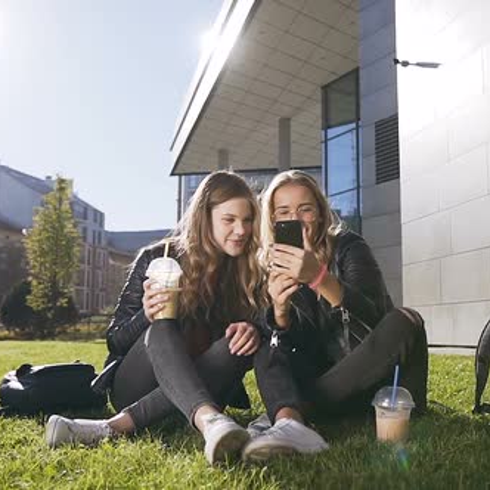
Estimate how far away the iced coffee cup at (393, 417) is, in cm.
264.8
